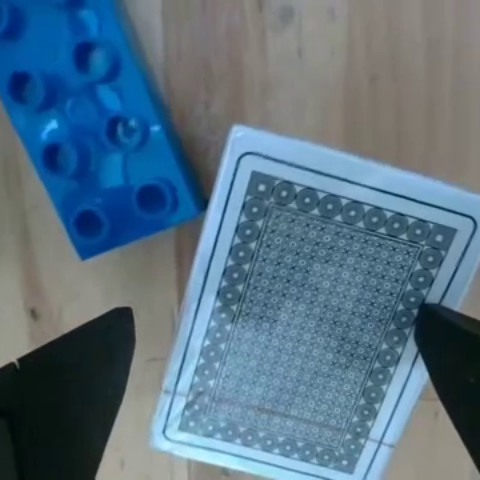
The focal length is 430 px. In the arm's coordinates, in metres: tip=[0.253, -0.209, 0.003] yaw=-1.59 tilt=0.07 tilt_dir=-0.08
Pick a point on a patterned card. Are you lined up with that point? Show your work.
Patterned card: at (344, 240)
Where the gripper would land: (274, 319)
Gap right in the picture ≈ 0.016 m
Gap up in the picture ≈ 0.021 m
Picture right, in the arm's axes = (cos(yaw), sin(yaw)) = (cos(-1.59), sin(-1.59)) = (-0.019, -1.000)
Picture up, in the arm's axes = (-sin(yaw), cos(yaw)) = (1.000, -0.019)
Move = gap right × picture right + gap up × picture up = 0.016 × (-0.019, -1.000) + 0.021 × (1.000, -0.019) = (0.021, -0.016) m
Goal = tip + move = (0.253, -0.209) + (0.021, -0.016) = (0.274, -0.225) m
Distance to move = √(0.021² + (-0.016)²) = 0.026 m
Lined up (within 0.02 m)? 0.026 ≥ 0.02, so no
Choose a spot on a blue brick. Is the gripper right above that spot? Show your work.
Blue brick: at (54, 46)
Where the gripper would land: (274, 319)
Gap right in the picture ≈ -0.051 m
Gap up in the picture ≈ 0.065 m
Picture right, in the arm's axes = (cos(yaw), sin(yaw)) = (cos(-1.59), sin(-1.59)) = (-0.019, -1.000)
Picture up, in the arm's axes = (-sin(yaw), cos(yaw)) = (1.000, -0.019)
Move = gap right × picture right + gap up × picture up = -0.051 × (-0.019, -1.000) + 0.065 × (1.000, -0.019) = (0.066, 0.050) m
Goal = tip + move = (0.253, -0.209) + (0.066, 0.050) = (0.319, -0.159) m
Distance to move = √(0.066² + 0.050²) = 0.083 m
Lined up (within 0.02 m)? 0.083 ≥ 0.02, so no
